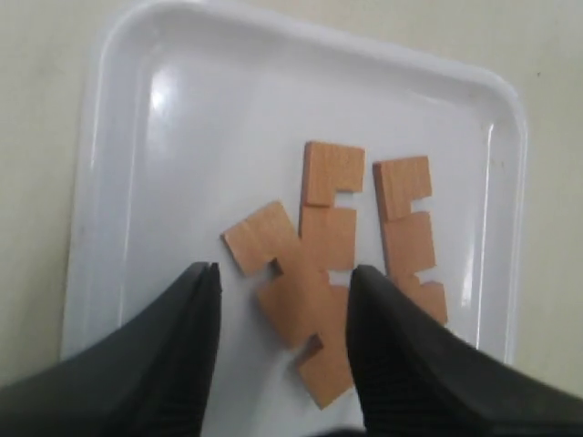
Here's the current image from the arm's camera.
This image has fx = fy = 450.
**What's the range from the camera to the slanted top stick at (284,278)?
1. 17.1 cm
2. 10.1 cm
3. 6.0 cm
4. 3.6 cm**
1

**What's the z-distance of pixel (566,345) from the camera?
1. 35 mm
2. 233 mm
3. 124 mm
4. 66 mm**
2

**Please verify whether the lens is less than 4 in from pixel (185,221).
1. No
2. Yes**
1

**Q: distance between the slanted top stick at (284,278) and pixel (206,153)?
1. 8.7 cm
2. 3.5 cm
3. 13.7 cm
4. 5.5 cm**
4

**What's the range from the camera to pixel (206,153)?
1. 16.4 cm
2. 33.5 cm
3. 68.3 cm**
1

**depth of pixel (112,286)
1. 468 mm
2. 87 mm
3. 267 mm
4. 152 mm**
4

